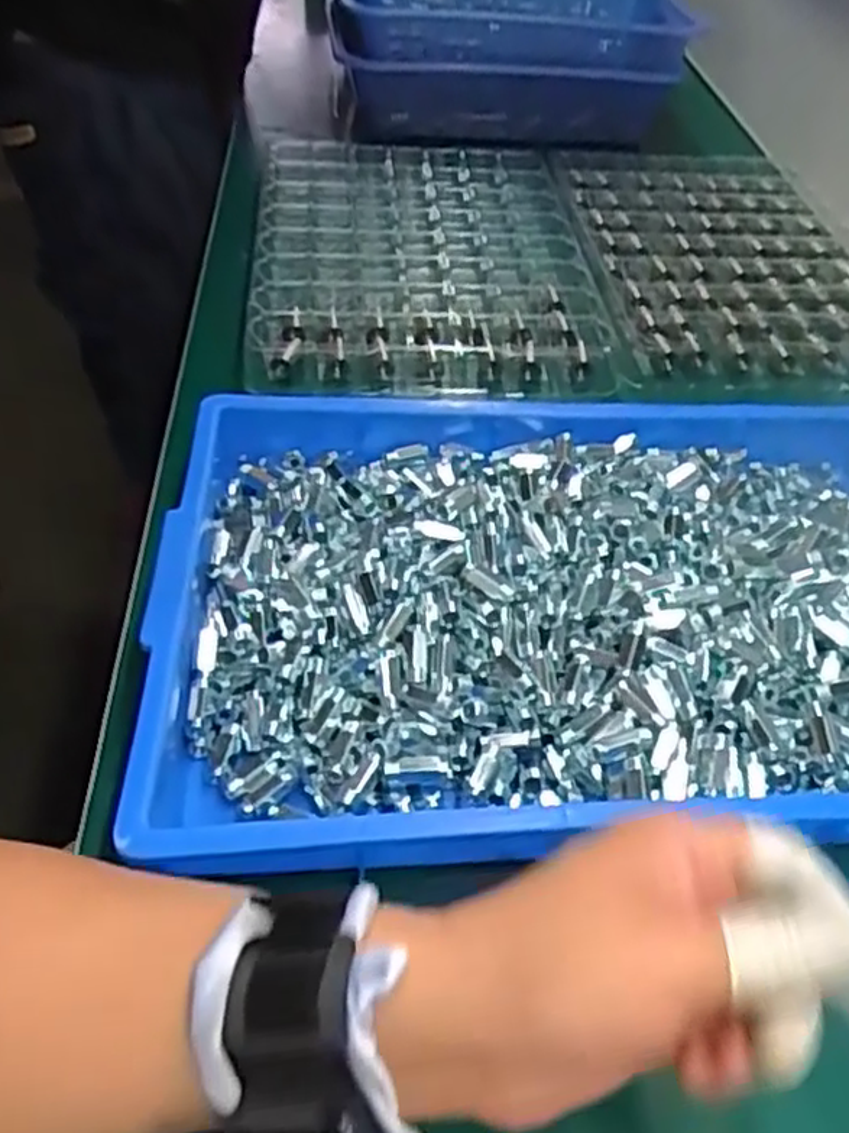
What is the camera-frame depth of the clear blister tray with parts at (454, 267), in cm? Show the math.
Edges: (242, 335), (615, 335)
Actual span across the view ≈ 30.0 cm
Apparent span = 615 − 242 = 373 px
Focal length ≈ 930 px
Distance = focal length × actual span / apparent span = 930 × 30.0 / 373 = 74.8 cm
